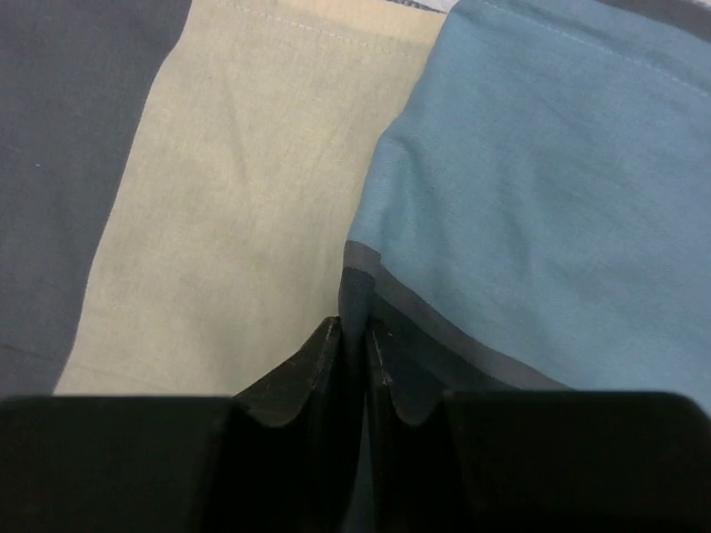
Input: how far away is the surface at column 29, row 344 from the camera in this shot
Output: ~15.0 centimetres
Input: Need the farther of the surface at column 190, row 77 and the surface at column 156, row 499 from the camera.
Output: The surface at column 190, row 77
Input: What's the z-distance of the surface at column 571, row 84 from the camera?
Output: ~15.9 centimetres
Input: How far into the scene is the surface at column 634, row 89, counting from the camera?
Output: ~16.0 centimetres
Input: Distance, the surface at column 491, row 106 to the surface at column 140, row 371?
Output: ~15.6 centimetres
Input: How far is the surface at column 571, row 84 from the surface at column 29, row 344?
Output: ~21.4 centimetres
